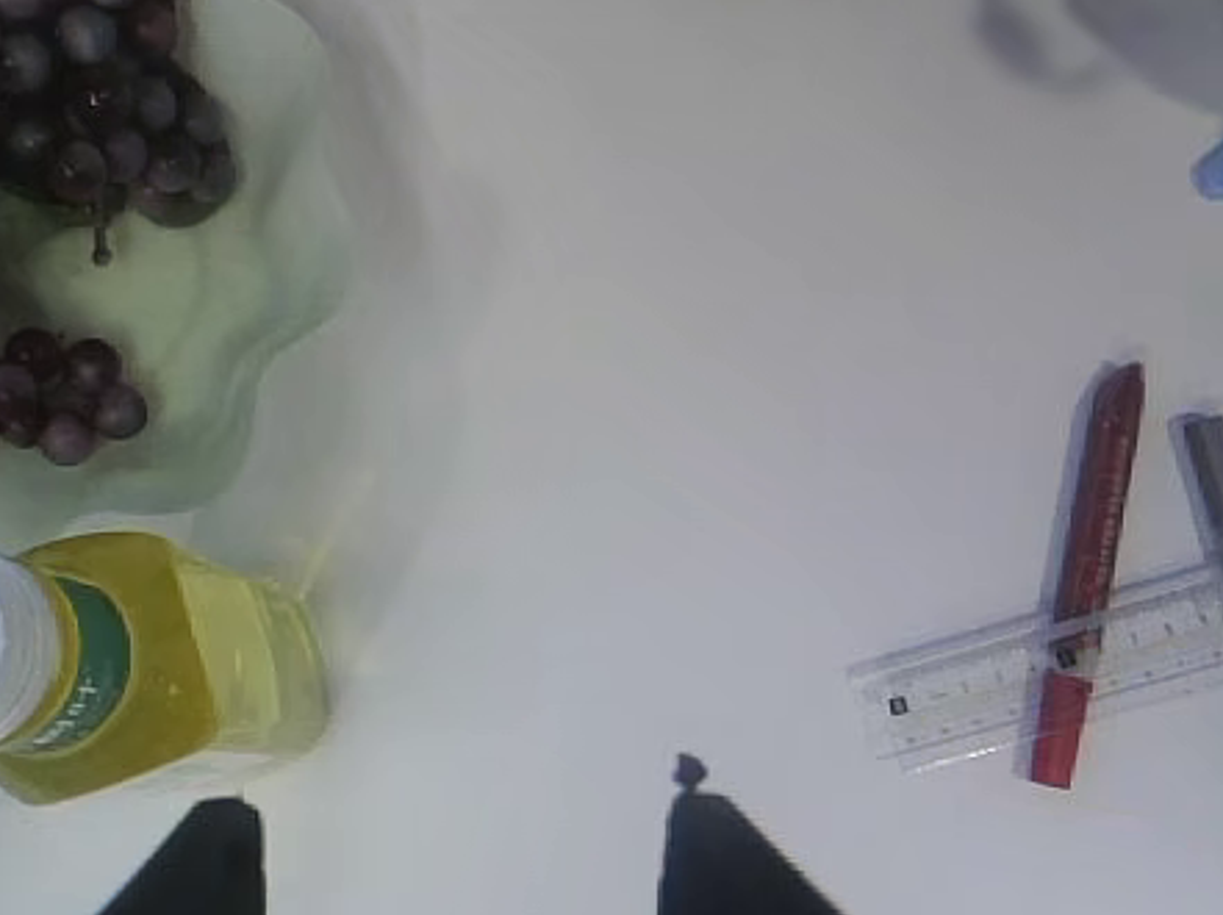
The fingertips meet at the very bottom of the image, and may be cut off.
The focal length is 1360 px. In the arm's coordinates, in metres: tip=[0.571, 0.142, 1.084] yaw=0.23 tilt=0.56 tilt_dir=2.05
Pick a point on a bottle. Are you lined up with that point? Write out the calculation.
Bottle: at (90, 664)
Spot straight below the gripper: (598, 806)
Offset right in the image ≈ -0.099 m
Offset up in the image ≈ 0.032 m
Image right, in the arm's axes = (cos(yaw), sin(yaw)) = (cos(0.23), sin(0.23)) = (0.974, 0.228)
Image up, in the arm's axes = (-sin(yaw), cos(yaw)) = (-0.228, 0.974)
Move = offset right * image right + offset up * image up = -0.099 * (0.974, 0.228) + 0.032 * (-0.228, 0.974) = (-0.104, 0.009) m
New position = tip + move = (0.571, 0.142) + (-0.104, 0.009) = (0.467, 0.151) m
Length of the move = sqrt((-0.104)^2 + 0.009^2) = 0.104 m
Lined up (within 0.02 m)? 0.104 >= 0.02, so no
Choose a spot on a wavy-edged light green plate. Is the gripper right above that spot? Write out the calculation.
Wavy-edged light green plate: at (201, 303)
Spot straight below the gripper: (598, 806)
Offset right in the image ≈ -0.135 m
Offset up in the image ≈ 0.170 m
Image right, in the arm's axes = (cos(yaw), sin(yaw)) = (cos(0.23), sin(0.23)) = (0.974, 0.228)
Image up, in the arm's axes = (-sin(yaw), cos(yaw)) = (-0.228, 0.974)
Move = offset right * image right + offset up * image up = -0.135 * (0.974, 0.228) + 0.170 * (-0.228, 0.974) = (-0.170, 0.135) m
New position = tip + move = (0.571, 0.142) + (-0.170, 0.135) = (0.401, 0.277) m
Length of the move = sqrt((-0.170)^2 + 0.135^2) = 0.217 m
Lined up (within 0.02 m)? 0.217 >= 0.02, so no
